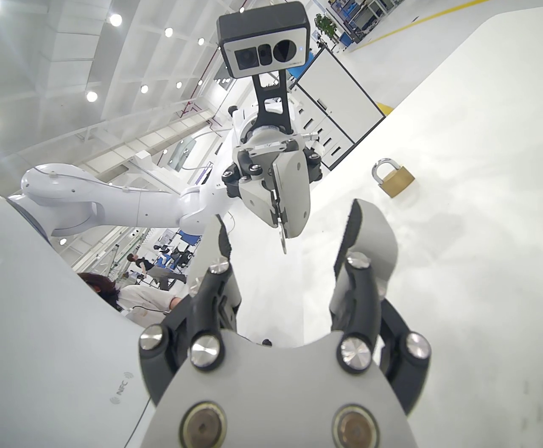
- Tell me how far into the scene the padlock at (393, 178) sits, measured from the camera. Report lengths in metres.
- 0.300 metres
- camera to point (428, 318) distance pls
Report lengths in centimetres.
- 18.3 centimetres
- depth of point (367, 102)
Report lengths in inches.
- 73.2 inches
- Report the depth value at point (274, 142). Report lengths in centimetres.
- 19.3 centimetres
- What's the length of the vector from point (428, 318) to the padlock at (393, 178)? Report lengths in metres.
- 0.195 metres
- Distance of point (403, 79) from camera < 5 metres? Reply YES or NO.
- YES
